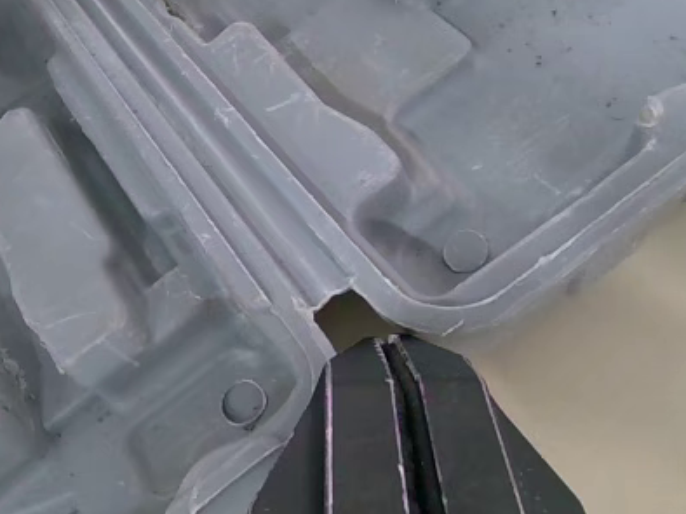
Measure how far the surface at column 220, row 206 and the surface at column 371, row 2 are from each other.

0.062 metres

Depth estimate for the surface at column 220, row 206, please.

0.109 metres

Using depth, how far is the surface at column 612, row 232 from the surface at column 178, row 82?

0.080 metres

does the camera sit more than 0.27 metres from the surface at column 166, row 438
Return a boolean.

False

